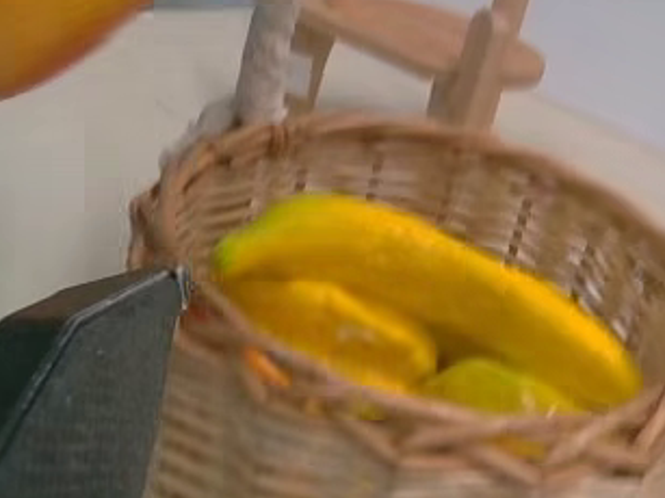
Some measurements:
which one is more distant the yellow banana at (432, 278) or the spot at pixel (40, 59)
The yellow banana at (432, 278).
